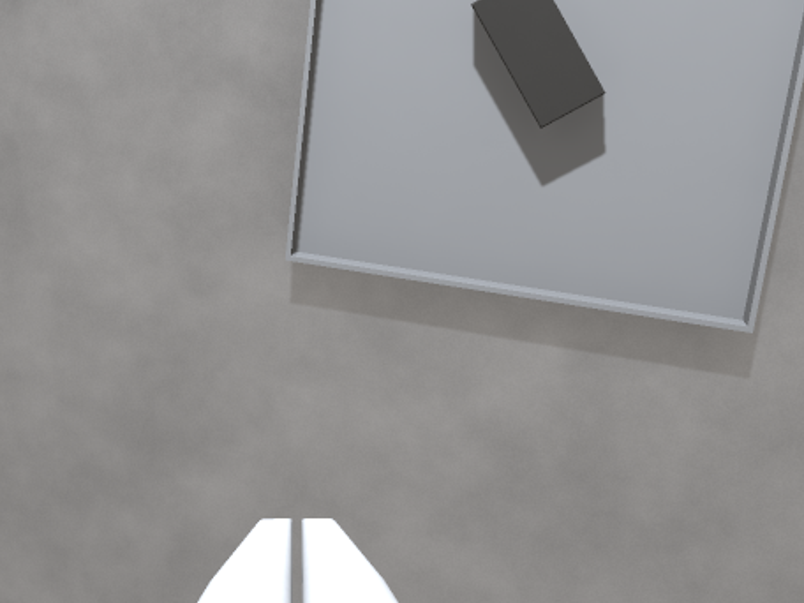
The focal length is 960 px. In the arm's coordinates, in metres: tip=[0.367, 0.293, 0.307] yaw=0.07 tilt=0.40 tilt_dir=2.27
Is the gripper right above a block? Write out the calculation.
Block: pixel (538, 48)
Where the gripper would land: (454, 216)
Error right in the picture ≈ 0.031 m
Error up in the picture ≈ 0.067 m
Picture right, in the arm's axes = (cos(yaw), sin(yaw)) = (cos(0.07), sin(0.07)) = (0.998, 0.070)
Picture up, in the arm's axes = (-sin(yaw), cos(yaw)) = (-0.070, 0.998)
Move = error right · picture right + error up · picture up = 0.031 · (0.998, 0.070) + 0.067 · (-0.070, 0.998) = (0.026, 0.069) m
New position = tip + move = (0.367, 0.293) + (0.026, 0.069) = (0.393, 0.362) m
Length of the move = √(0.026² + 0.069²) = 0.074 m
Lined up (within 0.02 m)? 0.074 ≥ 0.02, so no
